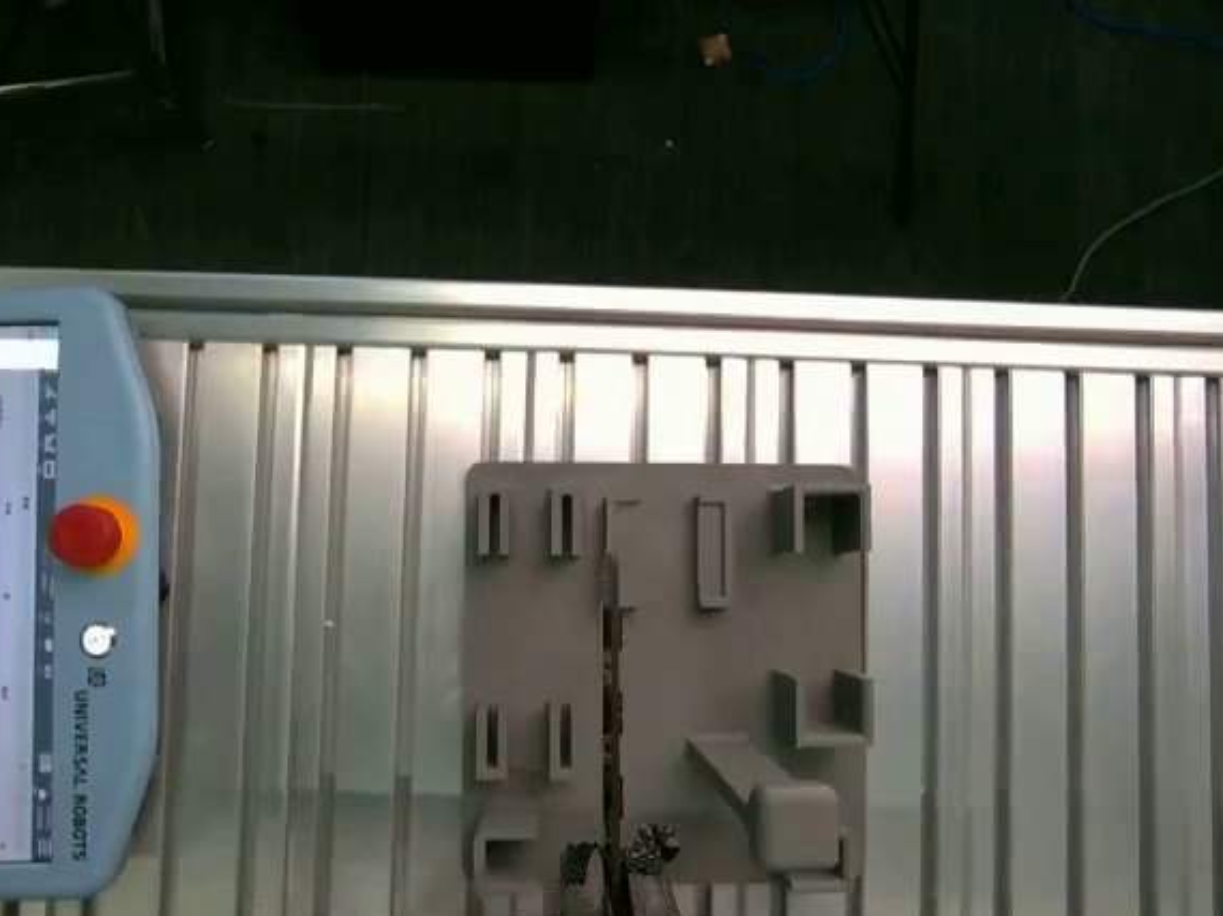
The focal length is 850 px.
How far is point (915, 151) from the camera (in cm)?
129.2
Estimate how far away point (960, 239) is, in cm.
128.7
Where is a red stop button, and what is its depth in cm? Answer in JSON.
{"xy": [84, 530], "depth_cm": 38.2}
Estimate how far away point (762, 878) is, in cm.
44.0
